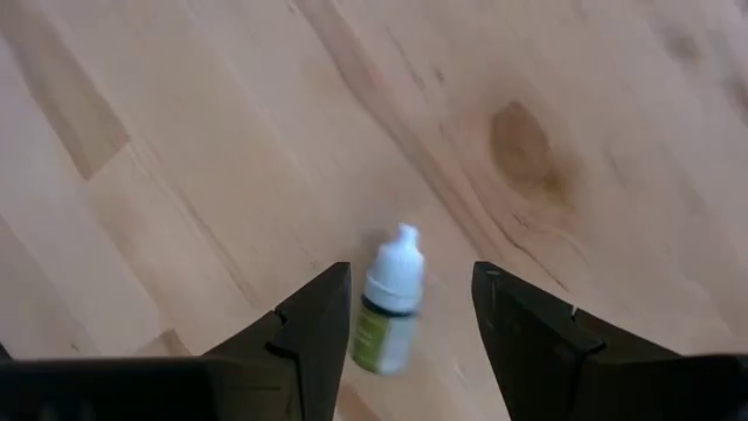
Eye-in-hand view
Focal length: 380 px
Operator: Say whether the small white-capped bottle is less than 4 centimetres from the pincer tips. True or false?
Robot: True
